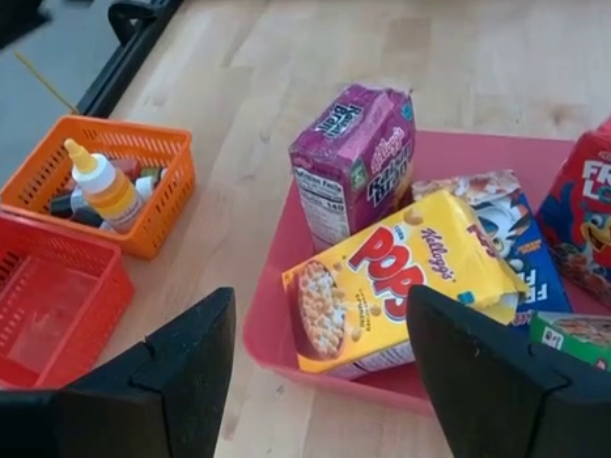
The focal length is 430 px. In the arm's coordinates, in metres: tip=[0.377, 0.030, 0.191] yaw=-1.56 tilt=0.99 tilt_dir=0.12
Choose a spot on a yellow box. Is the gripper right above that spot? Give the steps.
Yellow box: at (425, 247)
Where the gripper would land: (347, 440)
Error right in the image ≈ 0.054 m
Error up in the image ≈ 0.081 m
Image right, in the arm's axes = (cos(yaw), sin(yaw)) = (cos(-1.56), sin(-1.56)) = (0.011, -1.000)
Image up, in the arm's axes = (-sin(yaw), cos(yaw)) = (1.000, 0.011)
Move = error right × image right + error up × image up = 0.054 × (0.011, -1.000) + 0.081 × (1.000, 0.011) = (0.082, -0.053) m
Target = tip + move = (0.377, 0.030) + (0.082, -0.053) = (0.459, -0.023) m
Length of the move = √(0.082² + (-0.053)²) = 0.098 m
Lined up (within 0.02 m)? 0.098 ≥ 0.02, so no
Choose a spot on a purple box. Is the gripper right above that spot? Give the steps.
Purple box: at (352, 148)
Where the gripper would land: (347, 440)
Error right in the image ≈ 0.018 m
Error up in the image ≈ 0.123 m
Image right, in the arm's axes = (cos(yaw), sin(yaw)) = (cos(-1.56), sin(-1.56)) = (0.011, -1.000)
Image up, in the arm's axes = (-sin(yaw), cos(yaw)) = (1.000, 0.011)
Move = error right × image right + error up × image up = 0.018 × (0.011, -1.000) + 0.123 × (1.000, 0.011) = (0.123, -0.017) m
Target = tip + move = (0.377, 0.030) + (0.123, -0.017) = (0.500, 0.013) m
Length of the move = √(0.123² + (-0.017)²) = 0.124 m
Lined up (within 0.02 m)? 0.124 ≥ 0.02, so no
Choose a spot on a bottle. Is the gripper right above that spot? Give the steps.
Bottle: at (102, 182)
Where the gripper would land: (347, 440)
Error right in the image ≈ -0.156 m
Error up in the image ≈ 0.156 m
Image right, in the arm's axes = (cos(yaw), sin(yaw)) = (cos(-1.56), sin(-1.56)) = (0.011, -1.000)
Image up, in the arm's axes = (-sin(yaw), cos(yaw)) = (1.000, 0.011)
Move = error right × image right + error up × image up = -0.156 × (0.011, -1.000) + 0.156 × (1.000, 0.011) = (0.154, 0.158) m
Target = tip + move = (0.377, 0.030) + (0.154, 0.158) = (0.531, 0.188) m
Length of the move = √(0.154² + 0.158²) = 0.221 m
Lined up (within 0.02 m)? 0.221 ≥ 0.02, so no
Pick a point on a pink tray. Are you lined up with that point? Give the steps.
Pink tray: at (452, 155)
Where the gripper would land: (347, 440)
Error right in the image ≈ 0.094 m
Error up in the image ≈ 0.177 m
Image right, in the arm's axes = (cos(yaw), sin(yaw)) = (cos(-1.56), sin(-1.56)) = (0.011, -1.000)
Image up, in the arm's axes = (-sin(yaw), cos(yaw)) = (1.000, 0.011)
Move = error right × image right + error up × image up = 0.094 × (0.011, -1.000) + 0.177 × (1.000, 0.011) = (0.178, -0.092) m
Target = tip + move = (0.377, 0.030) + (0.178, -0.092) = (0.555, -0.062) m
Length of the move = √(0.178² + (-0.092)²) = 0.200 m
Lined up (within 0.02 m)? 0.200 ≥ 0.02, so no
